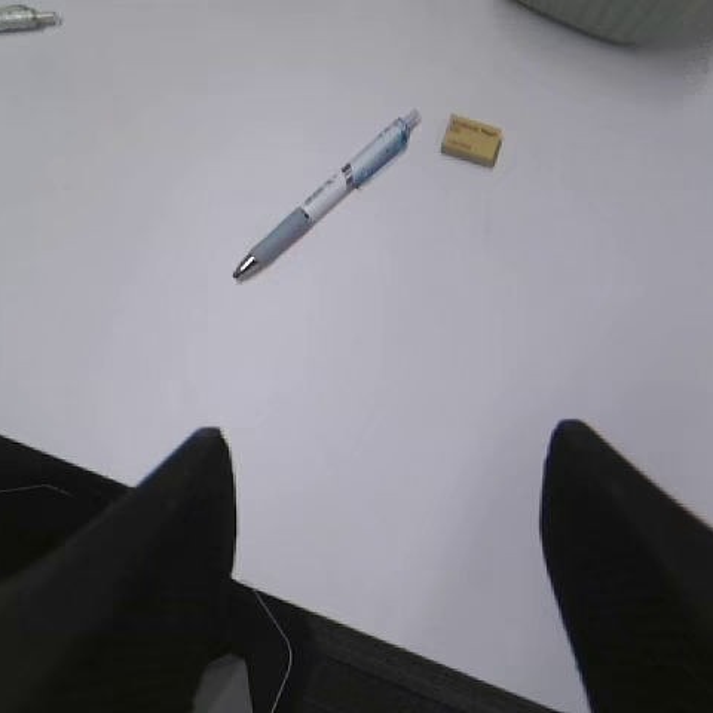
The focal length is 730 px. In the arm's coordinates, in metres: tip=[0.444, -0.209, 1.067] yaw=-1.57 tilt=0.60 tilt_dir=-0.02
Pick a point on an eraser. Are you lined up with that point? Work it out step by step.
Eraser: pixel (468, 140)
Where the gripper would land, going straight down: (375, 461)
Offset right in the image ≈ 0.054 m
Offset up in the image ≈ 0.184 m
Image right, in the arm's axes = (cos(yaw), sin(yaw)) = (cos(-1.57), sin(-1.57)) = (0.001, -1.000)
Image up, in the arm's axes = (-sin(yaw), cos(yaw)) = (1.000, 0.001)
Move = offset right * image right + offset up * image up = 0.054 * (0.001, -1.000) + 0.184 * (1.000, 0.001) = (0.184, -0.054) m
New position = tip + move = (0.444, -0.209) + (0.184, -0.054) = (0.628, -0.263) m
Length of the move = sqrt(0.184^2 + (-0.054)^2) = 0.192 m
Lined up (within 0.02 m)? 0.192 >= 0.02, so no
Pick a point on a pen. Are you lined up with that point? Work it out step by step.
Pen: pixel (389, 141)
Where the gripper would land, going straight down: (375, 461)
Offset right in the image ≈ 0.008 m
Offset up in the image ≈ 0.183 m
Image right, in the arm's axes = (cos(yaw), sin(yaw)) = (cos(-1.57), sin(-1.57)) = (0.001, -1.000)
Image up, in the arm's axes = (-sin(yaw), cos(yaw)) = (1.000, 0.001)
Move = offset right * image right + offset up * image up = 0.008 * (0.001, -1.000) + 0.183 * (1.000, 0.001) = (0.183, -0.008) m
New position = tip + move = (0.444, -0.209) + (0.183, -0.008) = (0.627, -0.217) m
Length of the move = sqrt(0.183^2 + (-0.008)^2) = 0.183 m
Lined up (within 0.02 m)? 0.183 >= 0.02, so no
